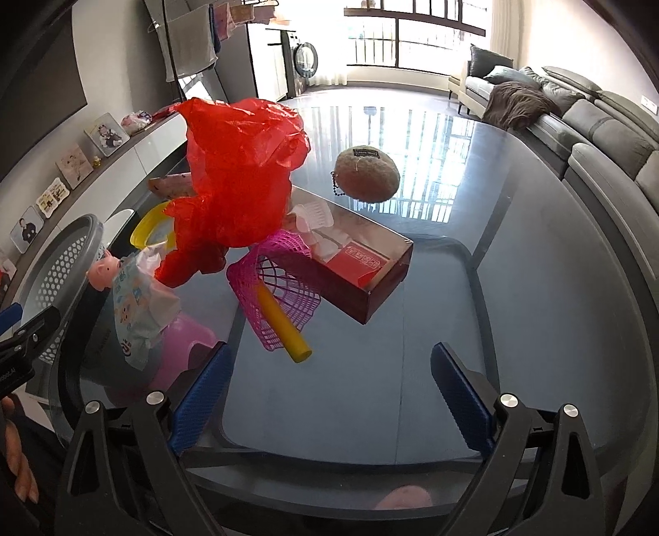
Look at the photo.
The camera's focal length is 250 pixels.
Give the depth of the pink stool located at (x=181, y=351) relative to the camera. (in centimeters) 16.0 centimeters
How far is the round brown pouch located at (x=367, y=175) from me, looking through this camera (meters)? 0.210 meters
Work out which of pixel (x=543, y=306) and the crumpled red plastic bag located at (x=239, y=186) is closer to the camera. the crumpled red plastic bag located at (x=239, y=186)
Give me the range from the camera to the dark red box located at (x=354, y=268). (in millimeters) 145 millimeters
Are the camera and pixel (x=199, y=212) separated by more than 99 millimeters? yes
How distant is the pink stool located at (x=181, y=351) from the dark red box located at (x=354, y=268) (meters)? 0.139 meters
